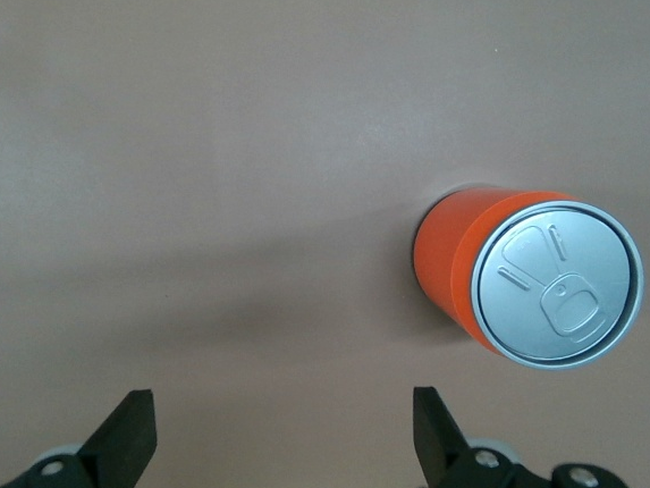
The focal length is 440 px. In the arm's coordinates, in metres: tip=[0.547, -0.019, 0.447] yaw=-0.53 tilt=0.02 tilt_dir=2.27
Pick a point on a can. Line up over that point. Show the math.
Can: pixel (535, 271)
Spot straight below the gripper: (309, 241)
Gap right in the image ≈ 0.221 m
Gap up in the image ≈ -0.007 m
Image right, in the arm's axes = (cos(yaw), sin(yaw)) = (cos(-0.53), sin(-0.53)) = (0.863, -0.506)
Image up, in the arm's axes = (-sin(yaw), cos(yaw)) = (0.506, 0.863)
Move = gap right × image right + gap up × image up = 0.221 × (0.863, -0.506) + (-0.007) × (0.506, 0.863) = (0.187, -0.118) m
Target = tip + move = (0.547, -0.019) + (0.187, -0.118) = (0.734, -0.137) m
Distance to move = √(0.187² + (-0.118)²) = 0.221 m
Lined up before the move (within 0.02 m)? 0.221 ≥ 0.02, so no
